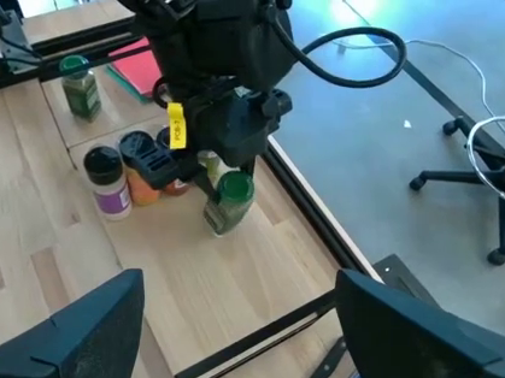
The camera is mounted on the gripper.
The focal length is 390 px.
1. Would pulling the black lid near (103, 163) toward the green-lidded spice jar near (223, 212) mean dragging it to the right in the image?
Yes.
2. If one person said the green lid near (236, 182) is left of the black lid near (103, 163) and another said the black lid near (103, 163) is left of the green lid near (236, 182), which claim would be right, the first claim or the second claim?
The second claim.
